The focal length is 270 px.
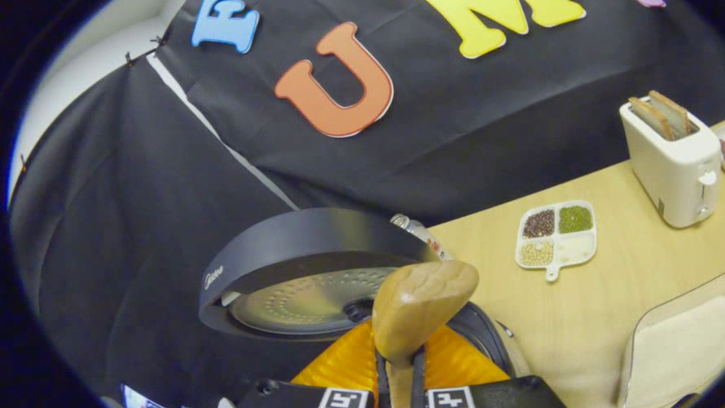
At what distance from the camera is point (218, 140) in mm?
800

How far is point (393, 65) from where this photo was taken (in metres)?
0.548

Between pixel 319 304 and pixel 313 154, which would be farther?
pixel 313 154

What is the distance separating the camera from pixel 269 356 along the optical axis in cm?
69.4

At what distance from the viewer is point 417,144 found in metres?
0.651

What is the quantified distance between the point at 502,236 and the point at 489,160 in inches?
9.09

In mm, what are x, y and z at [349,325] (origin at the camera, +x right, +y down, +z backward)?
(-19, 157, -271)

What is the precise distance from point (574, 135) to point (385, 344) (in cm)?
69.4

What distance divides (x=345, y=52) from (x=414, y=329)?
0.676 meters

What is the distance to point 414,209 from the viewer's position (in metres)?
0.767

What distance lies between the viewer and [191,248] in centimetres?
67.2

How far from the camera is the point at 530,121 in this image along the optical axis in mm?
511

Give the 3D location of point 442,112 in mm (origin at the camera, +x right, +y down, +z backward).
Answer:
(189, -256, -583)

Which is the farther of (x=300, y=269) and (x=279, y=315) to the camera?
(x=279, y=315)

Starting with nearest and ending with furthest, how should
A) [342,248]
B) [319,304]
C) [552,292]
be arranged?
1. [342,248]
2. [319,304]
3. [552,292]

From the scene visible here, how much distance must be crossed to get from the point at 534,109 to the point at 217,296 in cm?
68.8

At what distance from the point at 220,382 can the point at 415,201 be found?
36.94 inches

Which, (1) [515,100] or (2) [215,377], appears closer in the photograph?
(1) [515,100]

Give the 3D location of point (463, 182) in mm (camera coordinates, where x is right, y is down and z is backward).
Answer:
(273, -68, -671)

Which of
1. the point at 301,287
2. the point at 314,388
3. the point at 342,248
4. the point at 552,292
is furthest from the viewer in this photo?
the point at 552,292

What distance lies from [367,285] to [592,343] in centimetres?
34.5

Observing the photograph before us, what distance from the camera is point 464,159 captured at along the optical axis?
0.633m

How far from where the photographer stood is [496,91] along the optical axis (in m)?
0.505
